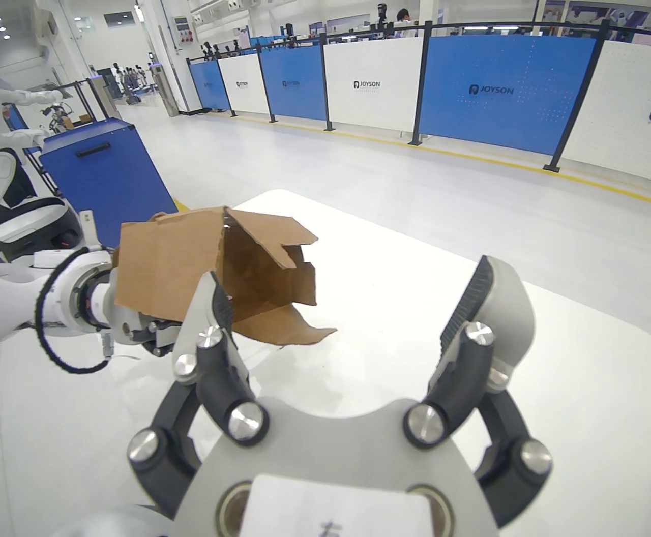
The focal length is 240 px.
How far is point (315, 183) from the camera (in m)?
2.489
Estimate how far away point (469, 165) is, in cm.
256.2
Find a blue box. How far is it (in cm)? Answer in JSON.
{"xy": [100, 165], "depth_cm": 103.9}
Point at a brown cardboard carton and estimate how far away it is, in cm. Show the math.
Position in the image: (254, 252)
Edges: (119, 254), (314, 286)
Size in the image = √((314 - 119)² + (286 - 254)²) = 198 px
Real size ≈ 16.8 cm
Depth = focal length × real size / size in the image = 240 × 16.8 / 198 = 20.4 cm
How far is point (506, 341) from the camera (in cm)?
7.9
